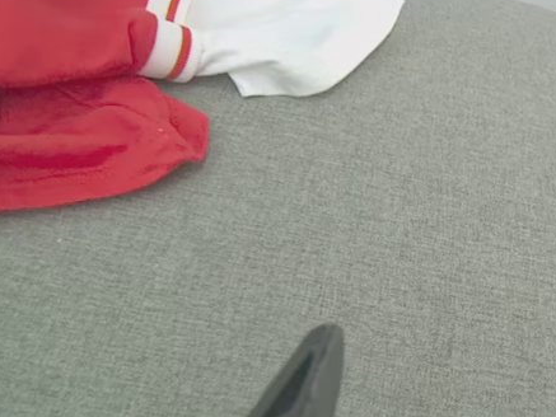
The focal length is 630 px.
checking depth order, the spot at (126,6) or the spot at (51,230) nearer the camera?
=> The spot at (51,230) is in front.
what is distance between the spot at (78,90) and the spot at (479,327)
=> My estimate is 164 millimeters.
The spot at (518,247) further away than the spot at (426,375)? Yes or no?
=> Yes.
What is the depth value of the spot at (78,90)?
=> 251 millimeters, roughly.
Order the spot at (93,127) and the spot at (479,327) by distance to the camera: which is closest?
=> That's the spot at (479,327).
